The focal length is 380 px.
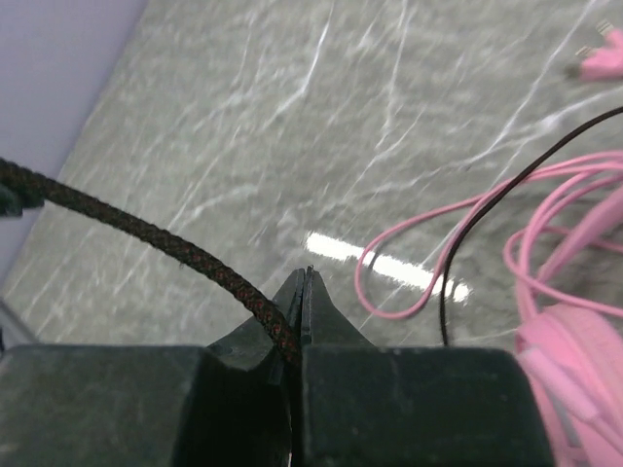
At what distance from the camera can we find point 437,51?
379 mm

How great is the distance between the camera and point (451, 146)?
34.1 cm

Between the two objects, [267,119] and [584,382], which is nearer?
[584,382]

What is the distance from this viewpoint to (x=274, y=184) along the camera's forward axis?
1.407 ft

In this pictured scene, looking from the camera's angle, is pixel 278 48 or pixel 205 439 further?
pixel 278 48

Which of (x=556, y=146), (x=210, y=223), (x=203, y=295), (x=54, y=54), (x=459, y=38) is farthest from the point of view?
(x=54, y=54)

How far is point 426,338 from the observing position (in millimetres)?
302

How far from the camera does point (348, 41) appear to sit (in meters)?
0.441

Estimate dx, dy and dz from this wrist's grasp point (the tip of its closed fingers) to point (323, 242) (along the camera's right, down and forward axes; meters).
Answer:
(0.010, -0.007, 0.225)

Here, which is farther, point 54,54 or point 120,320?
point 54,54

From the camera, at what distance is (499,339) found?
277 millimetres

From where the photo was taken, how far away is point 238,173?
46.2 cm

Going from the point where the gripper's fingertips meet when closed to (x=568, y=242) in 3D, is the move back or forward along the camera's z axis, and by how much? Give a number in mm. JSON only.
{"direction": "forward", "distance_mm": 76}

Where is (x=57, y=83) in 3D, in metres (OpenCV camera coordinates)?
(-0.458, -0.260, 0.664)

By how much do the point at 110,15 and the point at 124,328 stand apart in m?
0.587

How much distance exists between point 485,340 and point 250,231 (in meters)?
0.258

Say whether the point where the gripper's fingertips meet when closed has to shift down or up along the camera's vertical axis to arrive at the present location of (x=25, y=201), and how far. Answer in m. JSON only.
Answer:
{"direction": "up", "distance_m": 0.034}

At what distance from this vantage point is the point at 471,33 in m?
0.366

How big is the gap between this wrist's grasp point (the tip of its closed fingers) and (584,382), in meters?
0.134

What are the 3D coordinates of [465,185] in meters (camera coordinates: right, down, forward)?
(0.125, -0.039, 0.324)

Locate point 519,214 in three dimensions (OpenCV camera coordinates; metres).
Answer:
(0.157, -0.013, 0.297)

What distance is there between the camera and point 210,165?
491 millimetres

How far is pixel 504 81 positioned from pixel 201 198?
0.356 metres

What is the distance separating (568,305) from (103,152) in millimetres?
680

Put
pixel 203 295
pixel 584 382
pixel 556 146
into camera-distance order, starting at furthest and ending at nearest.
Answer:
1. pixel 203 295
2. pixel 556 146
3. pixel 584 382

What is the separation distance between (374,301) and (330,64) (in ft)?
0.921

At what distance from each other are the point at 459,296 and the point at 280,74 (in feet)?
1.135
